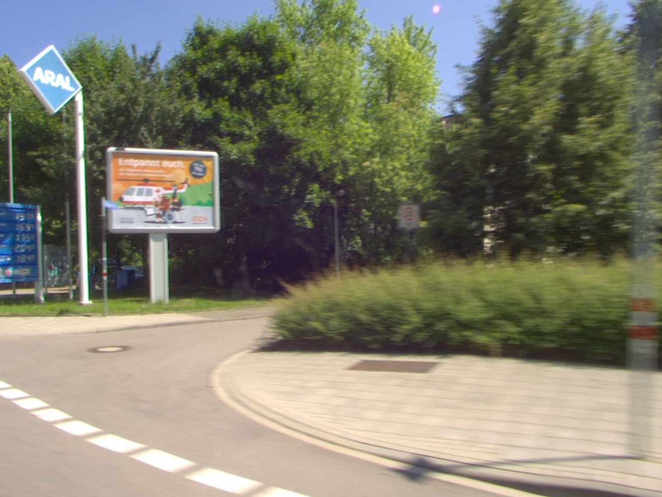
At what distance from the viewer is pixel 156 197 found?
720 inches

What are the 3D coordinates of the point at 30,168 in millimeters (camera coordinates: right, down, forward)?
(-12253, -3119, 20536)

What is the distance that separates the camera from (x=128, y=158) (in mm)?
17959

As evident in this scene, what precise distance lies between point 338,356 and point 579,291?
3636 millimetres

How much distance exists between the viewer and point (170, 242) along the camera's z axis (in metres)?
20.6

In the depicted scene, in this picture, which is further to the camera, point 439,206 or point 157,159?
point 157,159

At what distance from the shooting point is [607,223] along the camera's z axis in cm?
1207

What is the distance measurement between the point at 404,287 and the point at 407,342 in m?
1.08

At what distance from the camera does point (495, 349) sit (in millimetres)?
7661

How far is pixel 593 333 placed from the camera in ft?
23.6

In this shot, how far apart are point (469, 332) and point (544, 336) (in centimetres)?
101

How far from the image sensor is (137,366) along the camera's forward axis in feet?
26.7

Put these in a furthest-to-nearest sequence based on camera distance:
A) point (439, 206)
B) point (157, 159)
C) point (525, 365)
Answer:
point (157, 159) > point (439, 206) > point (525, 365)

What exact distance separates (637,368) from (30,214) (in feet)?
60.4

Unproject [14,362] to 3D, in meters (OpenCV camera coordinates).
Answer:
(-5.29, 1.82, 8.28)

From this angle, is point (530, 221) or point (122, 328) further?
point (122, 328)

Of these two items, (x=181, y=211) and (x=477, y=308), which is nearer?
(x=477, y=308)

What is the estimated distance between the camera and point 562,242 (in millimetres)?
12847

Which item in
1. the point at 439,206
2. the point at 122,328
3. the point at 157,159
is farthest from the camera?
the point at 157,159

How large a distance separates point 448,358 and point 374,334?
149 centimetres

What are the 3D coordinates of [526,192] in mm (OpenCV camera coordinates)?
(4454, -1211, 12310)

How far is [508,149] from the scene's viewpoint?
11.9 metres

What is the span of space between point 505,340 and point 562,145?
576cm
